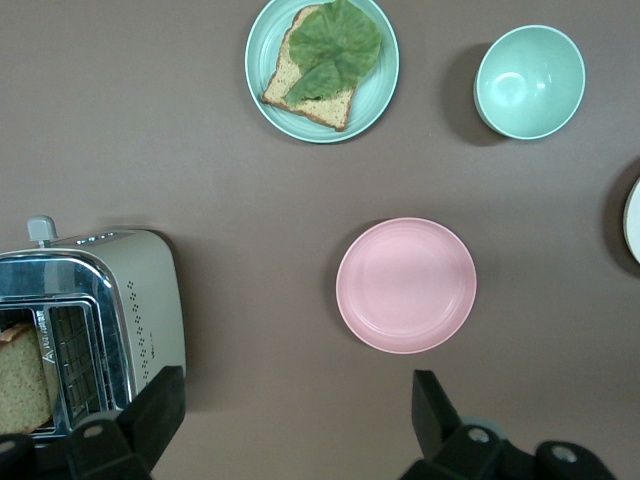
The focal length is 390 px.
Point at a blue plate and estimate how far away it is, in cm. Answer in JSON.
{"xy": [374, 92], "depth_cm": 51.4}
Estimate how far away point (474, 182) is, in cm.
54.7
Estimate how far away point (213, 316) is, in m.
0.575
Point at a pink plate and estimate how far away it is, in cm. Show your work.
Pixel: (405, 285)
Endpoints: (336, 286), (475, 286)
Size in pixels = 475 − 336 = 139 px
True size ≈ 20.0 cm
Distance = focal length × true size ÷ size in pixels = 390 × 20.0 ÷ 139 = 56.1 cm
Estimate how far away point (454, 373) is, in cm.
59.4
